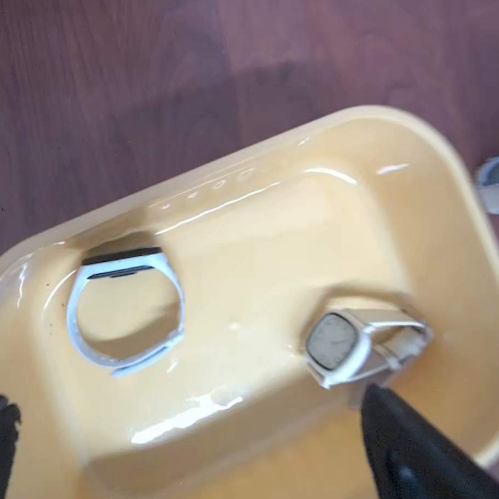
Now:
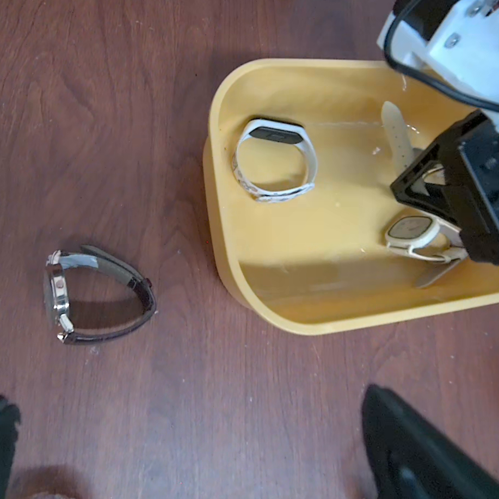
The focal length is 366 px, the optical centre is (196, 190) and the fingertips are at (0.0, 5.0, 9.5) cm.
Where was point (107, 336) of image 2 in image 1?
out of view
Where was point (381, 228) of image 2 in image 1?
[299, 331]
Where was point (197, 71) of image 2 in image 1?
[3, 202]
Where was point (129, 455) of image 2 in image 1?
out of view
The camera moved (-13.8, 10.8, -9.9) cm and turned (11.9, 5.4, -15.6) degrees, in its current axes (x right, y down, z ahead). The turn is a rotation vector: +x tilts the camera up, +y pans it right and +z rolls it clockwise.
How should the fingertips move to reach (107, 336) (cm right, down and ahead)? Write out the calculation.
Same point in image 1: out of view, so can't triangulate
Depth ≈ 21.4 cm
Right of the camera ≈ -5.2 cm
Down from the camera ≈ 8.0 cm
From the fingertips = (right, down, depth) - fingertips = (-5.2, 8.0, 21.4) - (0.0, 5.0, 9.5) = (-5.2, 3.0, 11.9) cm
If I closed now, would that point be between the fingertips? no
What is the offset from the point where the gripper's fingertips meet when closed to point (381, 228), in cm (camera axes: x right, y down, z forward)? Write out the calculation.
Same point in image 1: (299, 331)
Lens distortion: small
Corrected for the turn = (299, 331) rotated by (-11.9, -5.4, 15.6) degrees = (216, 444)
Disparity in y = 444 - 228 = 216 px
Pixels from centre = 444 - 190 = 254 px
Depth = (focal length · move down - pixels from centre · move ahead) / disparity = (366 · 10.8 - 254 · (-9.9)) / 216 = (3952.8 - (-2514.6)) / 216 = 6467.4 / 216 = 29.9 cm
Right of the camera ≈ 15.2 cm
Down from the camera ≈ 2.8 cm
From the fingertips = (right, down, depth) - fingertips = (15.2, 2.8, 29.9) - (0.0, 5.0, 9.5) = (15.2, -2.2, 20.4) cm
If I closed now, would that point be between the fingertips? no
